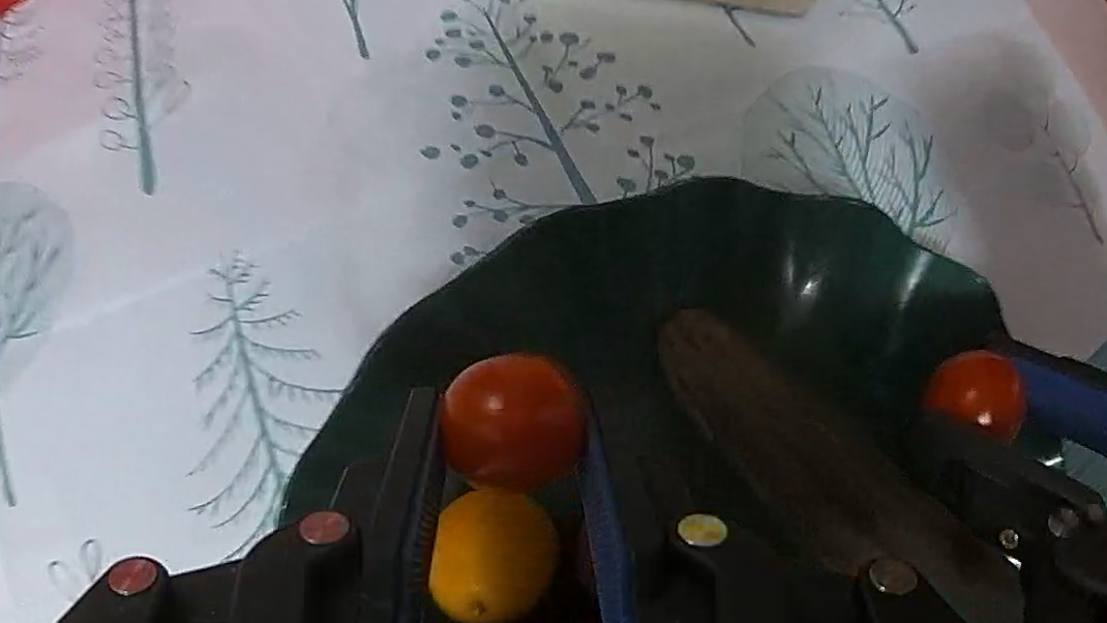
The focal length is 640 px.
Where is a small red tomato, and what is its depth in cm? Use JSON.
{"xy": [513, 420], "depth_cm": 10.1}
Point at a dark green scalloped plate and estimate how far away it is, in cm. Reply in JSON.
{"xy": [847, 263], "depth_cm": 15.9}
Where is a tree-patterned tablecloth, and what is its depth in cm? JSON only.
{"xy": [92, 190], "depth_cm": 19.8}
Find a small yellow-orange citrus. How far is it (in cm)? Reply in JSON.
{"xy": [492, 558], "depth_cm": 12.5}
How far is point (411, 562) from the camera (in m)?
0.074
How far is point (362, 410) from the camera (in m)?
0.147
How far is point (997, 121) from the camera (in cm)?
20.0
